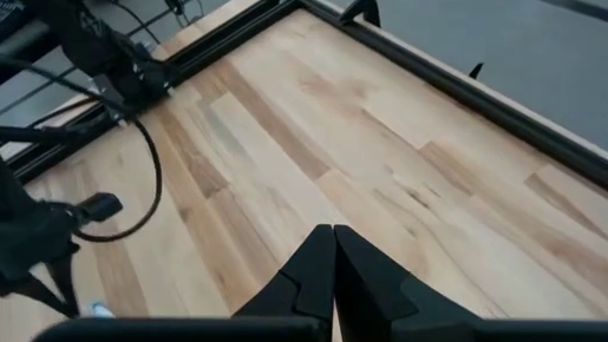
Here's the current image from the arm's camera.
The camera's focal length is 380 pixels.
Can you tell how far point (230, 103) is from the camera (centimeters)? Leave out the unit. 66.2
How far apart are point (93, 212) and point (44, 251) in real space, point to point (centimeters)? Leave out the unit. 5.7
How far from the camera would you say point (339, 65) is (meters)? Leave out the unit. 0.644
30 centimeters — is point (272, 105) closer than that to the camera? no
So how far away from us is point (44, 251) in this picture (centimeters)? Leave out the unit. 32.8
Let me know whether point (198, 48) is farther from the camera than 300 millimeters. yes
